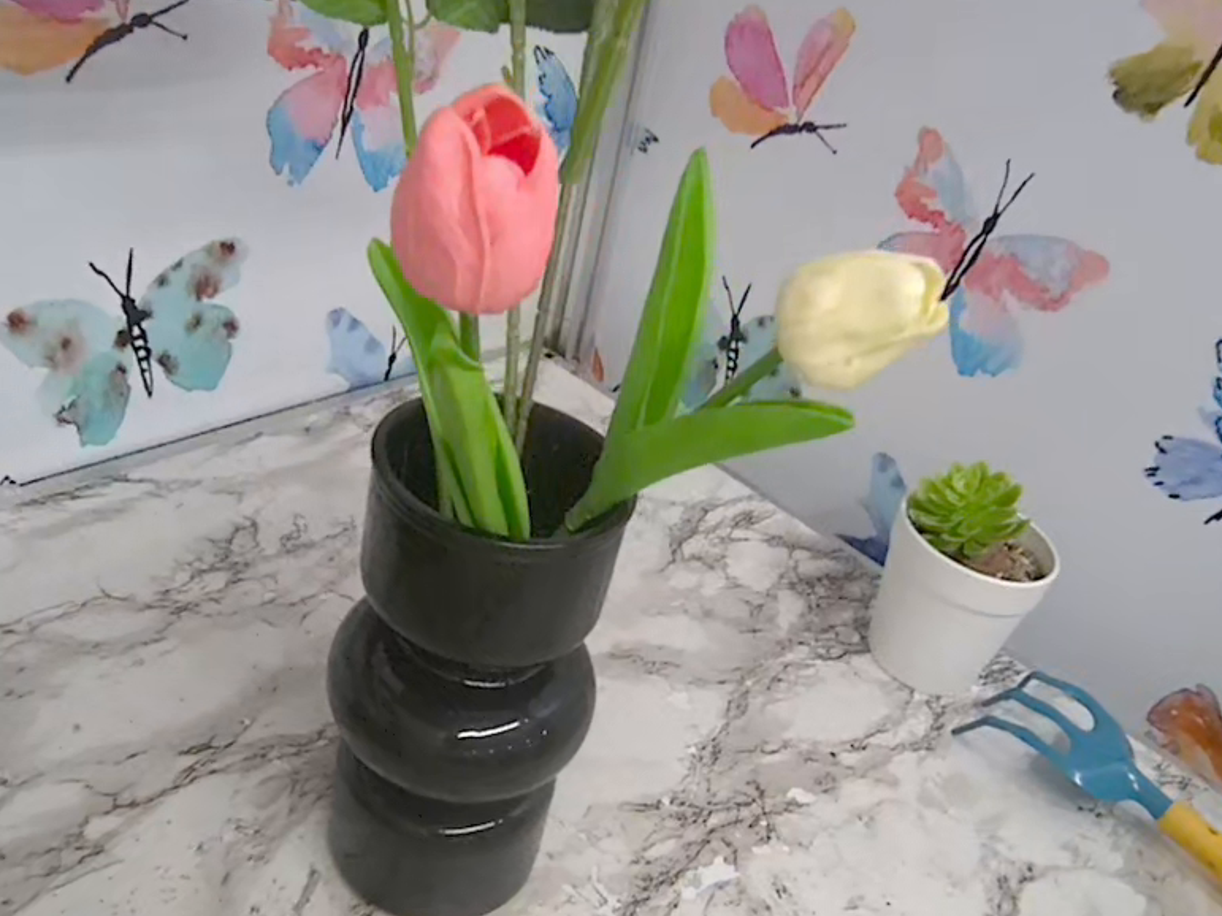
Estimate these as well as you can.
Input: what is distance between the pink tulip seen at 477,200 and the pale tulip seen at 856,317
[cm] Just the number.
Output: 10.4
Input: What would a ruler say the pale tulip seen at 856,317 is, lengthwise? [cm] Just the number.
Output: 4.2
Input: How far should the jaws open to grab the pink tulip seen at 477,200? [cm] Just the number.
Output: 3.2
